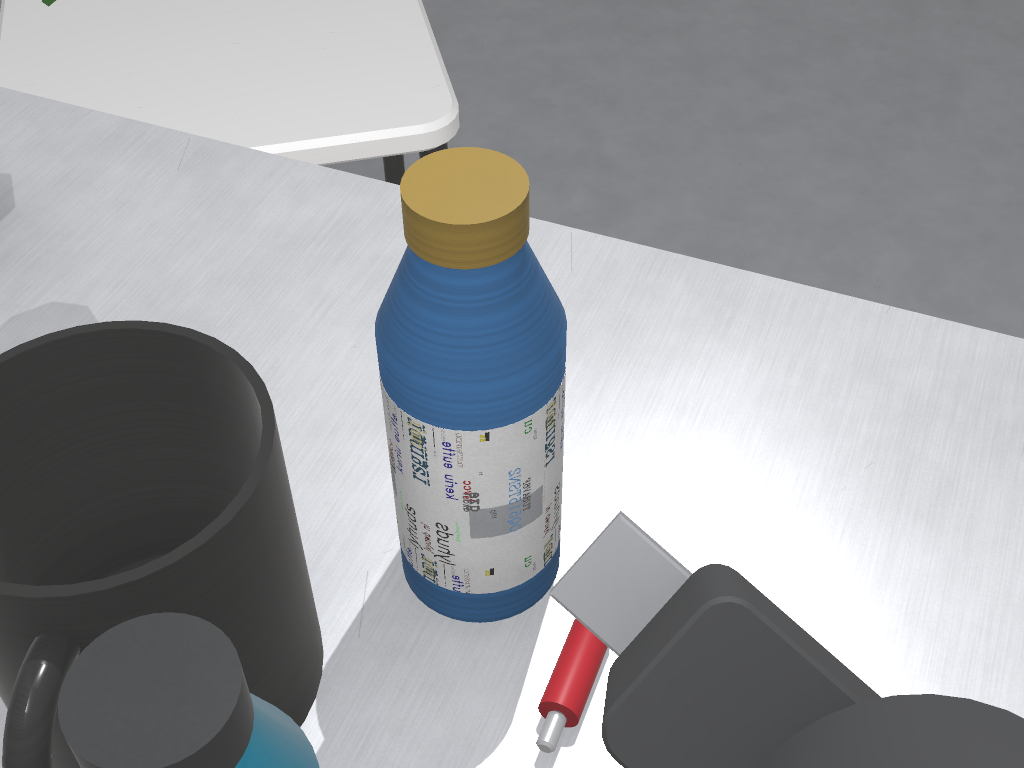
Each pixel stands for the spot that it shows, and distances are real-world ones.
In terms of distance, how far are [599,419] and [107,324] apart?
0.176 m

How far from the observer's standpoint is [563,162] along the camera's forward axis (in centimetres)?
189.3

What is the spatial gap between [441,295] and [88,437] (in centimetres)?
11.8

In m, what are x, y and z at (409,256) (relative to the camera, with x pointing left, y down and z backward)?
(0.025, -0.031, -0.298)

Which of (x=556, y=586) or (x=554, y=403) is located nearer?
(x=556, y=586)

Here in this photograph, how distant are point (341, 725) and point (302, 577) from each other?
49mm

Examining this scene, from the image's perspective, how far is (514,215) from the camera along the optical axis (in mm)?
282

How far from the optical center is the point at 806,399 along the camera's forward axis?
436 millimetres

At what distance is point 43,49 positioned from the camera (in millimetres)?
1254

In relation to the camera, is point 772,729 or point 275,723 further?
point 275,723

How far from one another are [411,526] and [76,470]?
0.312ft

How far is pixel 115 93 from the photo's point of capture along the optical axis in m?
1.196

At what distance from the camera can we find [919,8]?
2.210m

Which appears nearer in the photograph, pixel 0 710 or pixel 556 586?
pixel 556 586

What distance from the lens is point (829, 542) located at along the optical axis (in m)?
0.392

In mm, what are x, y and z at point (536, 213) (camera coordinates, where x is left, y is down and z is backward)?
(-36, -248, -1805)

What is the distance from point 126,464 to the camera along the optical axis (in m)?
0.355
